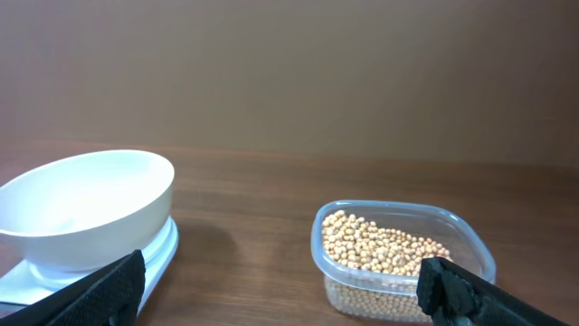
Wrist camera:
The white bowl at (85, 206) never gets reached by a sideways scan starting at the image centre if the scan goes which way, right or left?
right
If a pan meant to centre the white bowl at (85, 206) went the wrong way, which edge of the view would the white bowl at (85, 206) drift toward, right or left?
left
